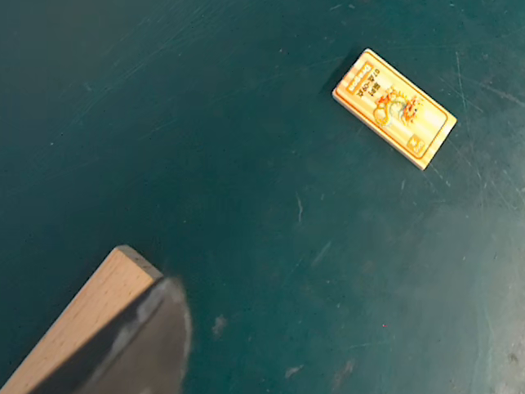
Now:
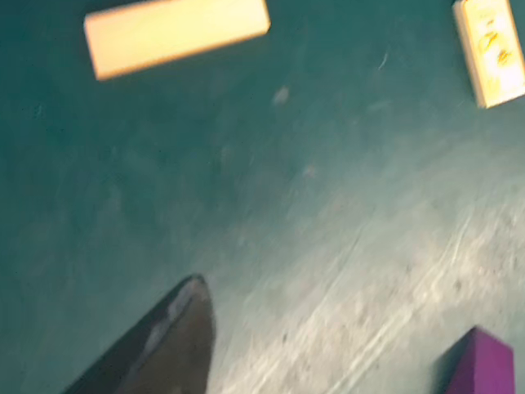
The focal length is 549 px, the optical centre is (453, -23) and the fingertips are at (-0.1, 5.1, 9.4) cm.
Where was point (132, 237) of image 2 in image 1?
out of view
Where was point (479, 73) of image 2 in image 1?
[397, 142]
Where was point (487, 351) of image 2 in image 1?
out of view
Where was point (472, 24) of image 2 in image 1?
[358, 105]
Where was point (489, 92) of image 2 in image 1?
[417, 153]
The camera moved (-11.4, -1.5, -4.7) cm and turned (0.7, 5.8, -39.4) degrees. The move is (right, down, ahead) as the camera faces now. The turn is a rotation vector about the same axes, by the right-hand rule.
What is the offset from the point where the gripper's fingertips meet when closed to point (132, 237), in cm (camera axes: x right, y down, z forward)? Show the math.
Match in image 1: out of view, so can't triangulate
Depth ≈ 24.6 cm
Right of the camera ≈ -14.4 cm
Down from the camera ≈ 10.8 cm
From the fingertips = (right, down, depth) - fingertips = (-14.4, 10.8, 24.6) - (-0.1, 5.1, 9.4) = (-14.3, 5.7, 15.2) cm
Between the fingers? no
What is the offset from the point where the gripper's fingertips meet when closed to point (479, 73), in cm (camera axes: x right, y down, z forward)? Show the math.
Match in image 1: (397, 142)
Lens distortion: small
Corrected for the turn = (397, 142) rotated by (-0.7, -5.8, 39.4) degrees = (246, 59)
Disparity in x = 246 - 479 = -233 px
Pixels from centre = 246 - 453 = -207 px
Depth = (focal length × move right - pixels from centre × move ahead) / disparity = (549 × (-11.4) - (-207) × (-4.7)) / (-233) = (-6258.6 - 972.9) / (-233) = -7231.5 / (-233) = 31.0 cm
Right of the camera ≈ 1.5 cm
Down from the camera ≈ 5.0 cm
From the fingertips = (right, down, depth) - fingertips = (1.5, 5.0, 31.0) - (-0.1, 5.1, 9.4) = (1.6, -0.1, 21.6) cm
Between the fingers? no
